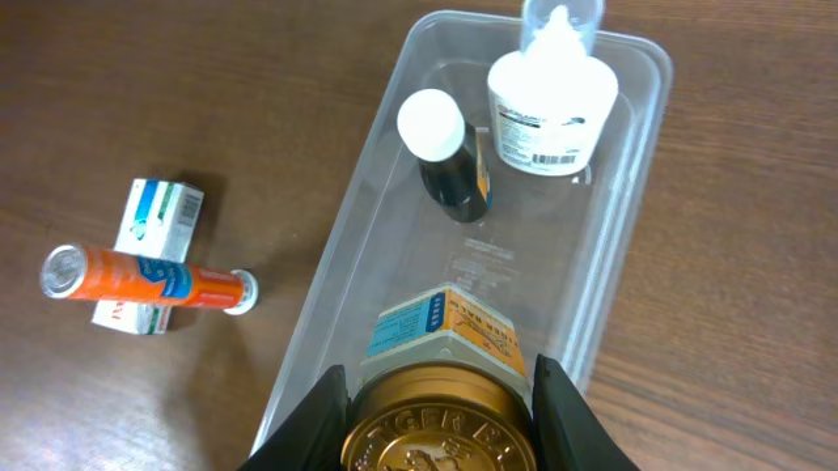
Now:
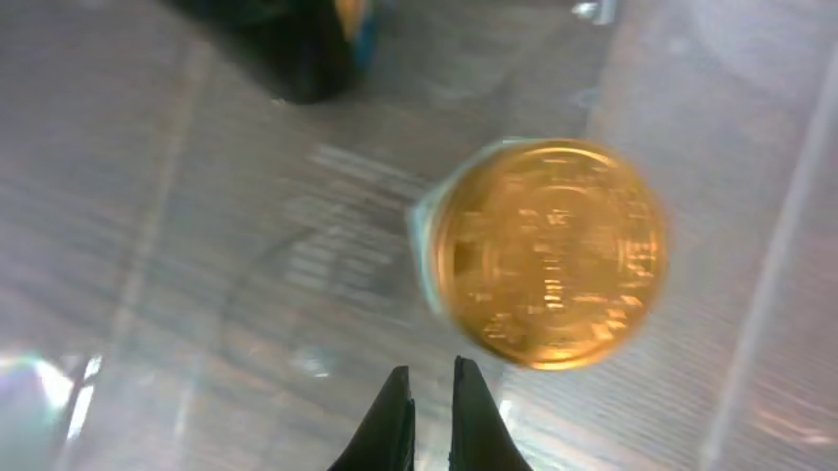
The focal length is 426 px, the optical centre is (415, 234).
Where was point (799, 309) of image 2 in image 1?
[743, 288]
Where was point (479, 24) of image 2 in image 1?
[541, 188]
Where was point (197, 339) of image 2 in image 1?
hidden
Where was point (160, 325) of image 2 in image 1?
hidden
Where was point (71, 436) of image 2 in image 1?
hidden
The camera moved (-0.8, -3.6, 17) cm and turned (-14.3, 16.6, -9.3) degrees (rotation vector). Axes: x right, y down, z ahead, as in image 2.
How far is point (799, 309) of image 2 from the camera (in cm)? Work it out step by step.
Same point in image 1: (743, 288)
Lens distortion: small
Without the rotation = (743, 288) rotated by (14.3, -16.6, 9.3) degrees = (574, 216)
Shift in x = 574 - 799 = -225 px
Pixels from centre = 574 - 415 = 159 px
Depth = (focal length * move right - pixels from centre * move ahead) / shift = (426 * (-0.8) - 159 * 17) / (-225) = (-340.8 - 2703) / (-225) = -3043.8 / (-225) = 13.5 cm
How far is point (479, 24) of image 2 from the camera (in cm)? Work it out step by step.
Same point in image 1: (541, 188)
Lens distortion: small
Without the rotation = (541, 188) rotated by (14.3, -16.6, 9.3) degrees = (432, 91)
Shift in y = 91 - 24 = 67 px
Pixels from centre = 91 - 234 = -143 px
Depth = (focal length * move down - pixels from centre * move ahead) / shift = (426 * (-3.6) - (-143) * 17) / 67 = (-1533.6 - (-2431)) / 67 = 897.4 / 67 = 13.4 cm
